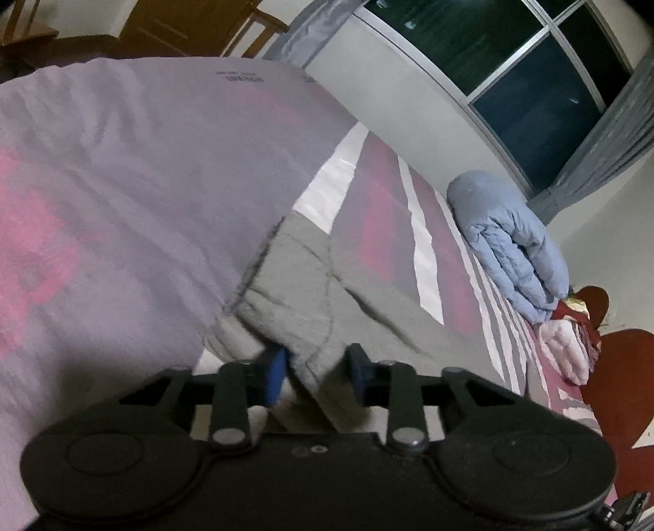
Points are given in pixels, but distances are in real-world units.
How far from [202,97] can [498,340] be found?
671mm

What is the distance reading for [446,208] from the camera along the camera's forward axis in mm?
1037

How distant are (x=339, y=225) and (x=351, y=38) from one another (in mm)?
1462

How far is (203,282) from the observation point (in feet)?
0.596

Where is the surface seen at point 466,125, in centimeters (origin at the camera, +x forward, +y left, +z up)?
(139.8, -80.7, 85.9)

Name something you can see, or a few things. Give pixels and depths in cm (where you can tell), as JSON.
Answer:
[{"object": "bed", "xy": [425, 261], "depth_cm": 48.5}, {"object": "folded pale blue duvet", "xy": [510, 244], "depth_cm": 83.8}, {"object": "dark window", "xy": [510, 69]}]

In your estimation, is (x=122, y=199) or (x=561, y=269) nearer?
(x=122, y=199)

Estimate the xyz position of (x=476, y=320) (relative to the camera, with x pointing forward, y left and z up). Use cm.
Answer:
(50.0, -28.3, -7.5)

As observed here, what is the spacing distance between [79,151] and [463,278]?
0.666 metres

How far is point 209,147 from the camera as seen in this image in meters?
0.276

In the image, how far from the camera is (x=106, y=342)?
0.119m

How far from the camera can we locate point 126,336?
0.128 m

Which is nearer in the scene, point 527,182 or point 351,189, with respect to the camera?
point 351,189

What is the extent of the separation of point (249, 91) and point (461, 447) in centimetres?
56.8

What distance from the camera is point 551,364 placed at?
93.0 centimetres

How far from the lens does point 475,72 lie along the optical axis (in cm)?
123.1

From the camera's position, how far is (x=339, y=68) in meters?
1.308

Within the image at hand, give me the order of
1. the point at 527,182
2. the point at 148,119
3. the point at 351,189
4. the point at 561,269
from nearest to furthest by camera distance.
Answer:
1. the point at 148,119
2. the point at 351,189
3. the point at 561,269
4. the point at 527,182
